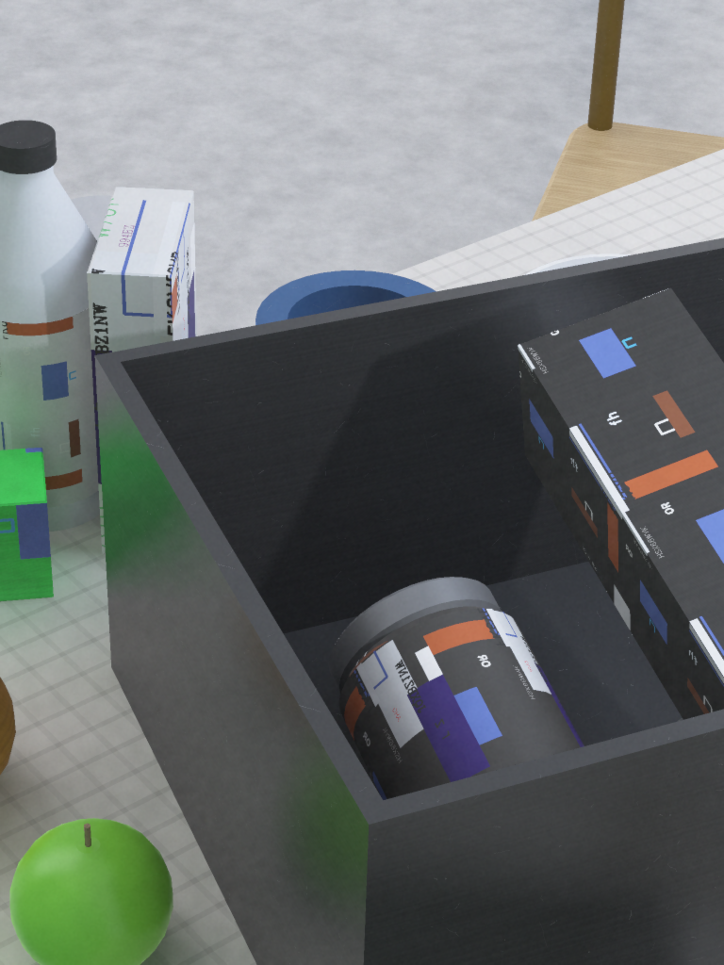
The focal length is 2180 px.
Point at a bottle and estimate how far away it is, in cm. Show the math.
Pixel: (46, 323)
Endpoints: (46, 123), (50, 530)
Size in the image = sqrt((50 - 46)^2 + (530 - 123)^2) = 407 px
True size: about 20.9 cm
Depth = focal length * true size / size in the image = 2180 * 20.9 / 407 = 111.9 cm
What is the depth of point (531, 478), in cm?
103.7
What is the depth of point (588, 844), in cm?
73.7
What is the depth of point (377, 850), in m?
0.697
